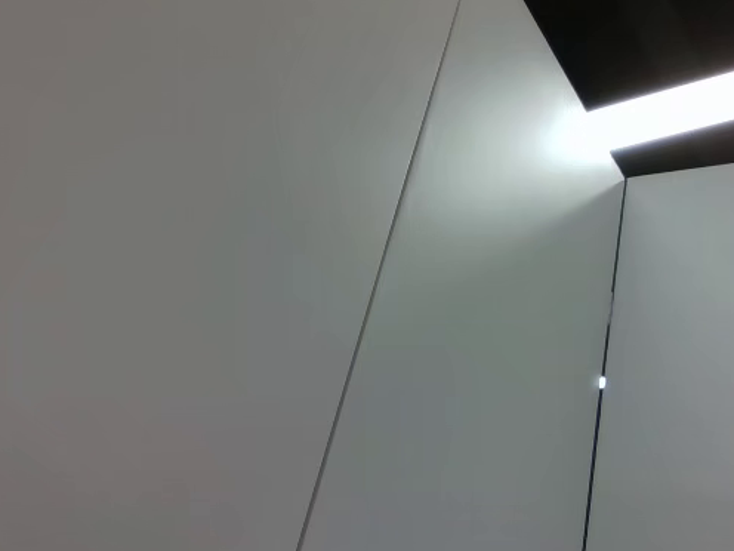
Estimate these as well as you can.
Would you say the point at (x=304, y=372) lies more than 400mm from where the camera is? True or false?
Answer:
True.
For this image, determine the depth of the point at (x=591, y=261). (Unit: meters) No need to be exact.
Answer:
1.00m.
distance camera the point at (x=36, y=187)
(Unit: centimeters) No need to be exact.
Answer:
41cm.
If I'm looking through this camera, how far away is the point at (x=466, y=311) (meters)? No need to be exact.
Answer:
0.74m.
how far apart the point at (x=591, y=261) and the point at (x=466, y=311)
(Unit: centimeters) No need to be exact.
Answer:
31cm.
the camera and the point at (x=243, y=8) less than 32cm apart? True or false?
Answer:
False.
